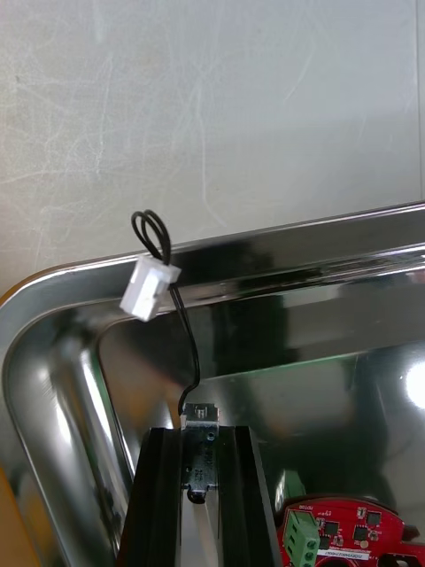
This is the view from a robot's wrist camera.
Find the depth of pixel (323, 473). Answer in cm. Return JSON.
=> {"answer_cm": 15.0}
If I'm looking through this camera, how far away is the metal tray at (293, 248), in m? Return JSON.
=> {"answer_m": 0.094}
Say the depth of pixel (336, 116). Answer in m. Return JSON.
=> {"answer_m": 0.115}
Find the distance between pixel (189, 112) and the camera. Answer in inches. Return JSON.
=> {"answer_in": 4.5}
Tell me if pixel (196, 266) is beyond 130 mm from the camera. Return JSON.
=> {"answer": false}
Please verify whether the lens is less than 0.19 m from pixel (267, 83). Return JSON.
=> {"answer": true}
